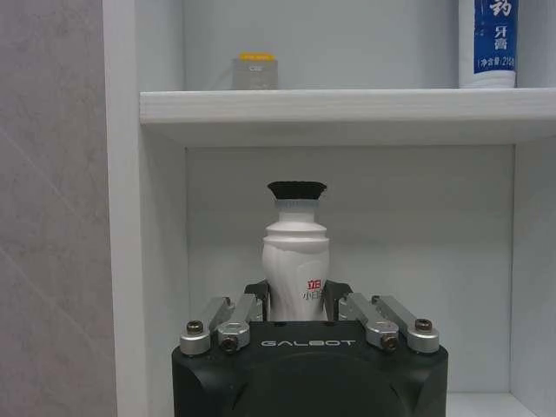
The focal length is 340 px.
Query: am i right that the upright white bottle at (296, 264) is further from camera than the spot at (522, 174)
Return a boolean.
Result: false
